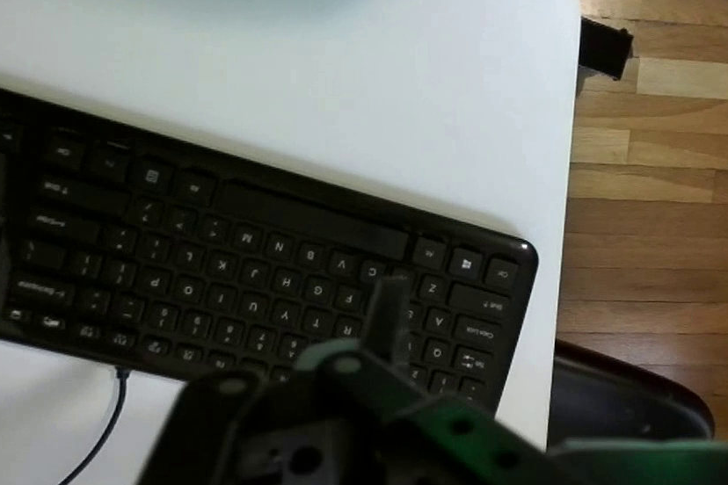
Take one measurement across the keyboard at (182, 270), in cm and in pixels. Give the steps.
True span: about 13.7 cm
Endpoints: (154, 373), (216, 151)
Span in the image = sqrt((216 - 154)^2 + (373 - 151)^2) = 230 px
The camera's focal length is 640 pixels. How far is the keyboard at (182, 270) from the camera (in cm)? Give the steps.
Distance = focal length * true span / span in the image = 640 * 13.7 / 230 = 38.1 cm
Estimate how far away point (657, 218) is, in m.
1.18
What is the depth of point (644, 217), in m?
1.17
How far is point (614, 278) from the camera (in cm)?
118.2
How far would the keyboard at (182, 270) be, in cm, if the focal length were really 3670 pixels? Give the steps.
Distance = focal length * true span / span in the image = 3670 * 13.7 / 230 = 218.6 cm
